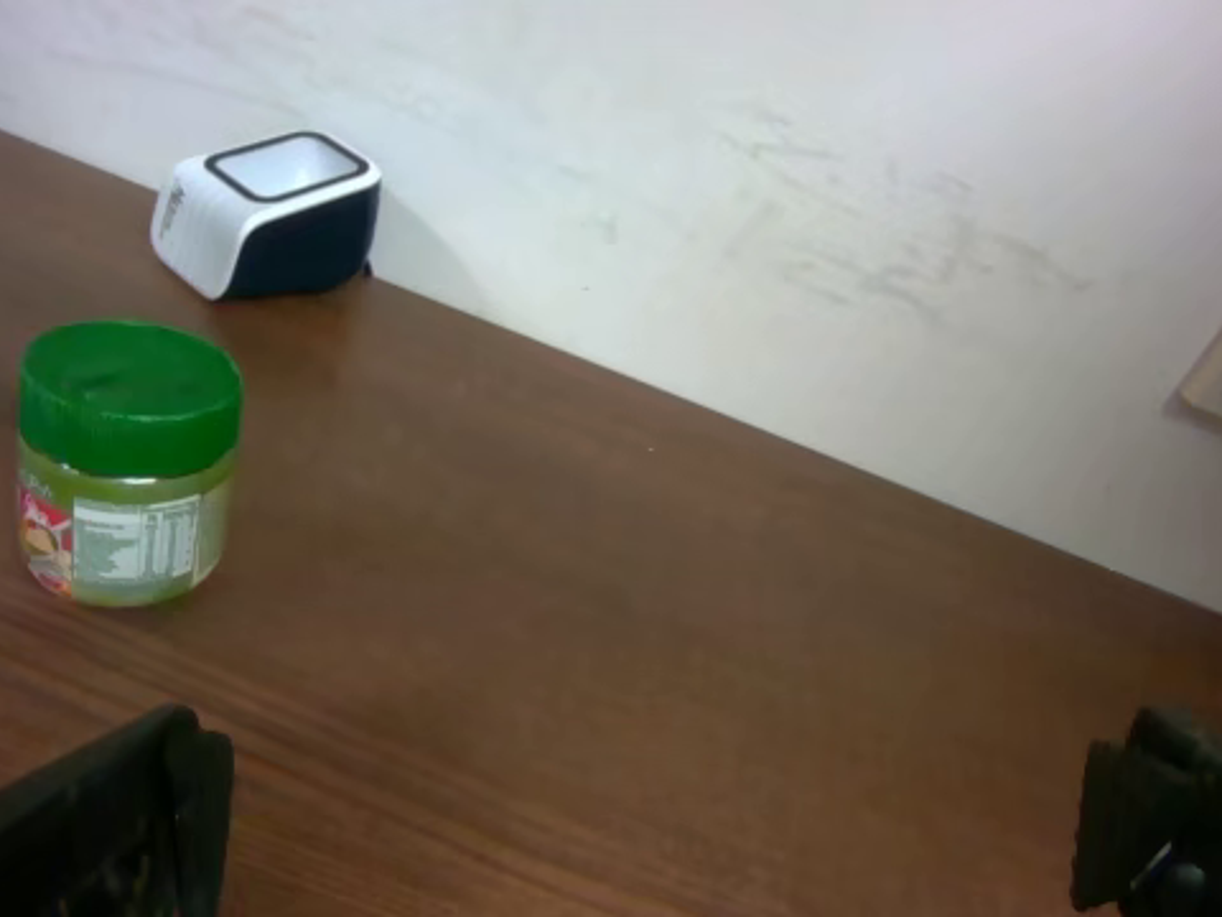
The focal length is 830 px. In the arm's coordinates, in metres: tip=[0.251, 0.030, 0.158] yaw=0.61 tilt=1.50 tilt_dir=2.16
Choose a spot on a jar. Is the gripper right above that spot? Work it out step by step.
Jar: at (131, 385)
Spot straight below the gripper: below the image
Offset right in the image ≈ -0.139 m
Offset up in the image ≈ 0.178 m
Image right, in the arm's axes = (cos(yaw), sin(yaw)) = (cos(0.61), sin(0.61)) = (0.820, 0.573)
Image up, in the arm's axes = (-sin(yaw), cos(yaw)) = (-0.573, 0.820)
Move = offset right · image right + offset up · image up = -0.139 · (0.820, 0.573) + 0.178 · (-0.573, 0.820) = (-0.216, 0.066) m
Target = tip + move = (0.251, 0.030) + (-0.216, 0.066) = (0.035, 0.096) m
Distance to move = √((-0.216)² + 0.066²) = 0.226 m
Lined up (within 0.02 m)? 0.226 ≥ 0.02, so no
